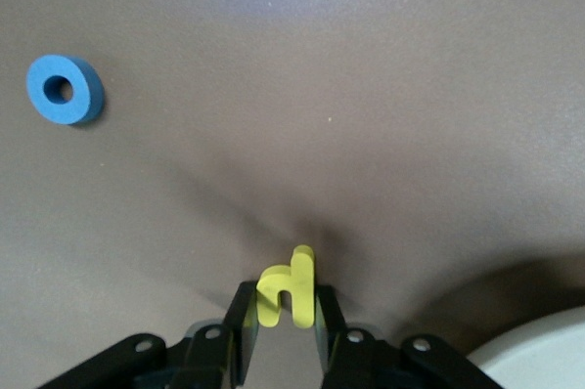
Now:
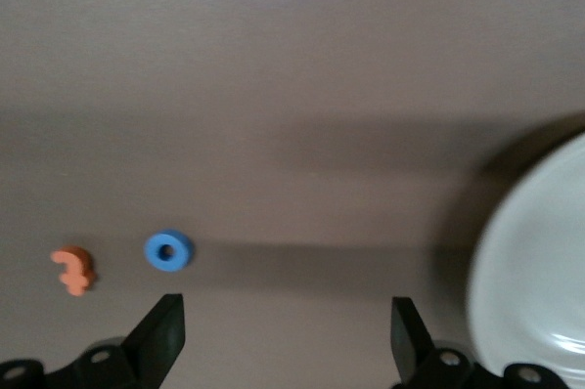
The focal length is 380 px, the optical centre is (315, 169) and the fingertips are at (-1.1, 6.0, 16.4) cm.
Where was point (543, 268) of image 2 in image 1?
out of view
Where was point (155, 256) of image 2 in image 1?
[40, 88]
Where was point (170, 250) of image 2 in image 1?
[69, 92]
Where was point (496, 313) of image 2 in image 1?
out of view
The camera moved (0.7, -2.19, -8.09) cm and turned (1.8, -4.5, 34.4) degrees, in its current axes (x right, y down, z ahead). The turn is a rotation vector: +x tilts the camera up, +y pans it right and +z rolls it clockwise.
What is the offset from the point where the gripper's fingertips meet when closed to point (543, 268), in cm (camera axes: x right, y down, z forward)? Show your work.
Match in image 1: out of view, so can't triangulate
Depth by eye ≈ 22.4 cm
Right of the camera ≈ 13.6 cm
Down from the camera ≈ 5.9 cm
Offset = (right, down, depth) - fingertips = (13.6, 5.9, 22.4) - (-1.1, 6.0, 16.4) = (14.7, -0.1, 6.0) cm
If I closed now, would that point be between the fingertips? no
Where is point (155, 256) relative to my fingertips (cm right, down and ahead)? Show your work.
Match in image 1: (40, 88)
Lens distortion: small
With the camera's turn undone = (40, 88) rotated by (-1.8, 4.5, -34.4) degrees = (87, 256)
Shift in x = 87 - 155 = -68 px
Pixels from centre = 87 - 315 = -228 px
Depth = (focal length · move right - pixels from centre · move ahead) / shift = (380 · 0.7 - (-228) · (-8.09)) / (-68) = (266 - 1844.52) / (-68) = -1578.52 / (-68) = 23.2 cm
Right of the camera = (x - centre x) · depth / focal length = (155 - 315) · 23.2 / 380 = -9.8 cm
Down from the camera = (y - centre y) · depth / focal length = (256 - 169) · 23.2 / 380 = 5.3 cm
Offset = (right, down, depth) - fingertips = (-9.8, 5.3, 23.2) - (-1.1, 6.0, 16.4) = (-8.7, -0.7, 6.8) cm
If I closed now, would that point be between the fingertips? no
